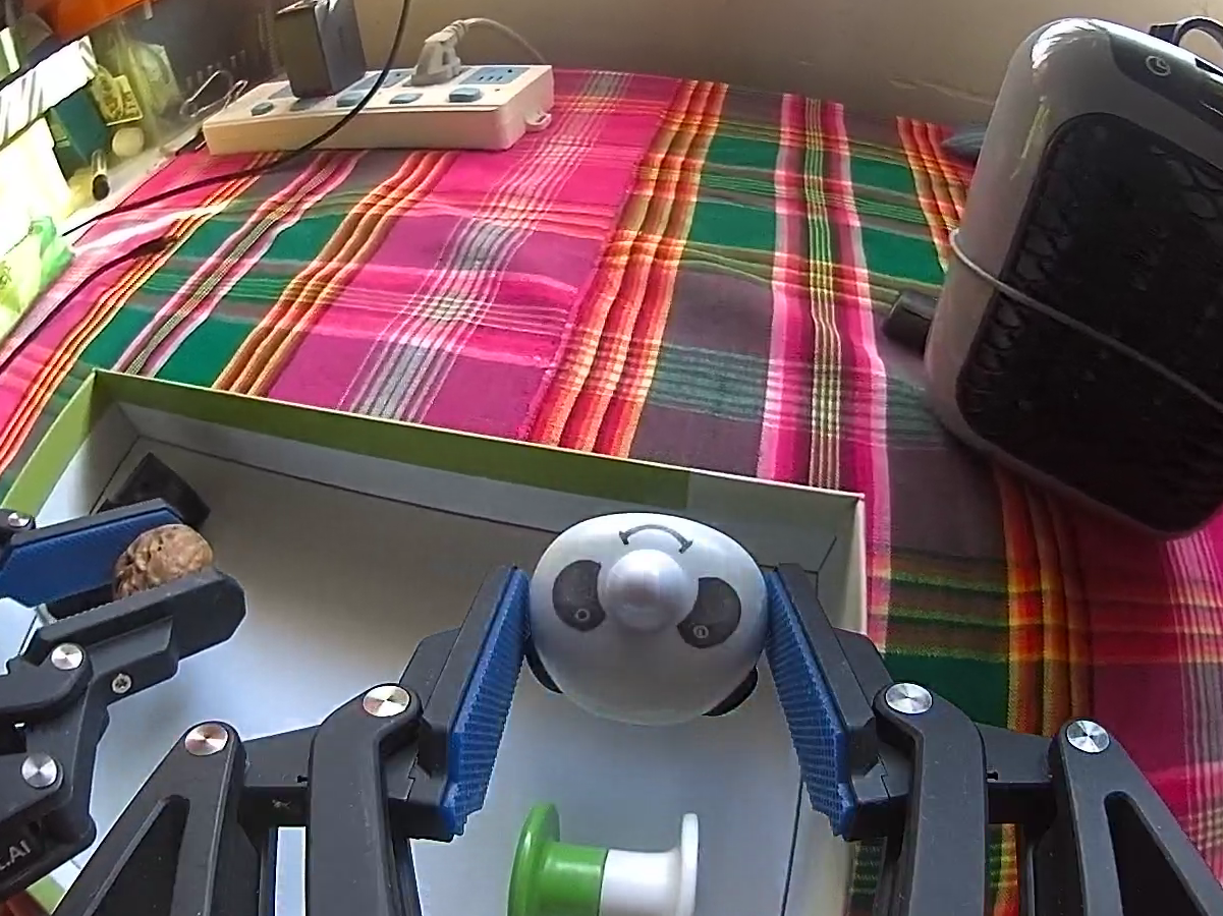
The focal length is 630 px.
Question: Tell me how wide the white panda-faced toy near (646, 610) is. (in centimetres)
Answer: 4.3

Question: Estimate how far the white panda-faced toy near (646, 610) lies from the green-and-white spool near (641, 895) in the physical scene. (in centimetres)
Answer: 5.1

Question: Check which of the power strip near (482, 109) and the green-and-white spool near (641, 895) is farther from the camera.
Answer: power strip

